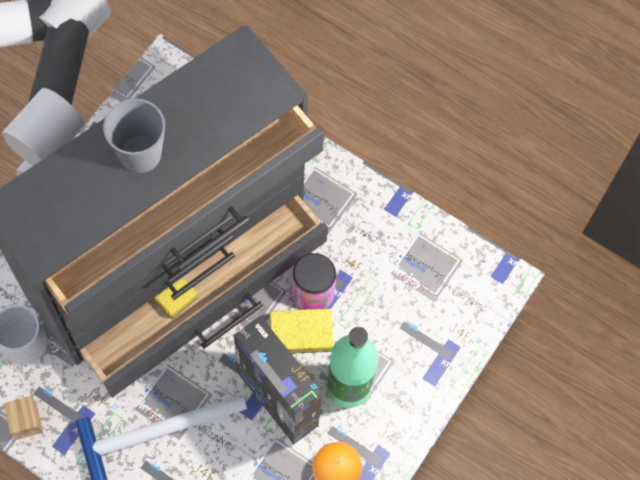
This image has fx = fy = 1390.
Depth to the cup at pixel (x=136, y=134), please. roughly 2.05 metres
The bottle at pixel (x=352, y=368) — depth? roughly 2.17 metres
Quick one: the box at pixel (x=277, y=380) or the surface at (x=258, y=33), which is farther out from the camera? the surface at (x=258, y=33)
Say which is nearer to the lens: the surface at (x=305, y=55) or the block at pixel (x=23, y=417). the block at pixel (x=23, y=417)
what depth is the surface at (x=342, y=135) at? roughly 3.58 metres
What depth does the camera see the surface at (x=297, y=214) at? roughly 2.47 metres
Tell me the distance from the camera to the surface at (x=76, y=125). roughly 2.19 metres
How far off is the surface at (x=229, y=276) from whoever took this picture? roughly 2.43 metres
